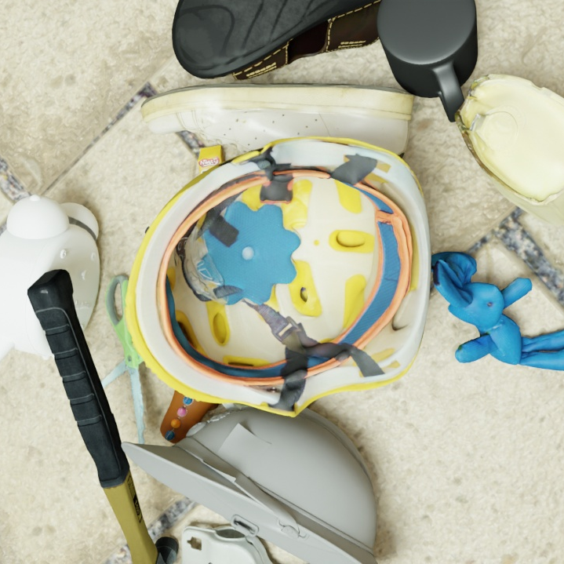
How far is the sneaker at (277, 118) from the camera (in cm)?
65.1
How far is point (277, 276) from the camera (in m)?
0.51
